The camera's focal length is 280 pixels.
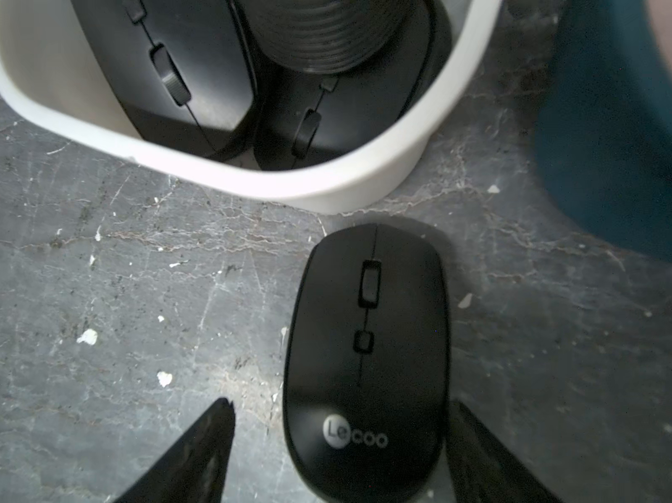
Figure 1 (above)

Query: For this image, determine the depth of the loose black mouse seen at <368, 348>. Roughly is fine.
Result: Approx. 9 cm
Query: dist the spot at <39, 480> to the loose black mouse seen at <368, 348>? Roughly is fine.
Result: Approx. 19 cm
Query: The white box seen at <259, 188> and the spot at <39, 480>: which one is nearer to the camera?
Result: The white box seen at <259, 188>
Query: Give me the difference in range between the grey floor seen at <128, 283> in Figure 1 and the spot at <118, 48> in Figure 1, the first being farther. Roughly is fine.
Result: Approx. 5 cm
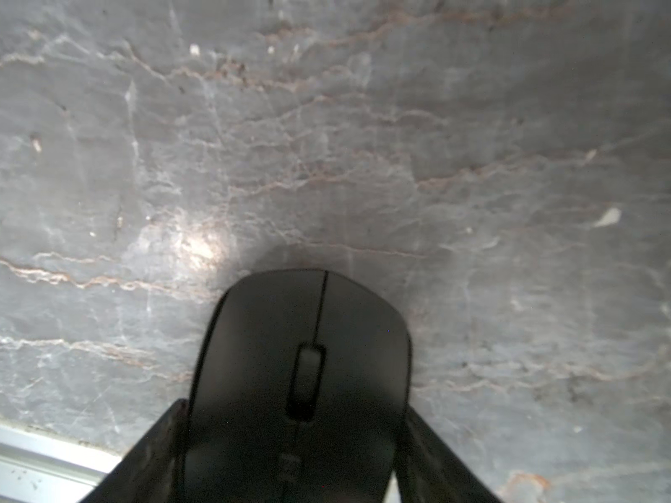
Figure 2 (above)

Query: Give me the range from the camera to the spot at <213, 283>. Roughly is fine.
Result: Approx. 8 cm
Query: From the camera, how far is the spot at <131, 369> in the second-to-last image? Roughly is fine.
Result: Approx. 14 cm
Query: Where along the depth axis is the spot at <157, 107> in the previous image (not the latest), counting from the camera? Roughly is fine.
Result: Approx. 10 cm
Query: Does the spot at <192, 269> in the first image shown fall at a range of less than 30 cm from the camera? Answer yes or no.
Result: Yes
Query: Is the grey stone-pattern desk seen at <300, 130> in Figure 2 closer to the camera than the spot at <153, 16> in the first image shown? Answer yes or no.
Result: Yes
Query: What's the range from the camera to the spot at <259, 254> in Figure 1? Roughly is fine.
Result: Approx. 14 cm
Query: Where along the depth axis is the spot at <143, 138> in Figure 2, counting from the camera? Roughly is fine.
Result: Approx. 7 cm
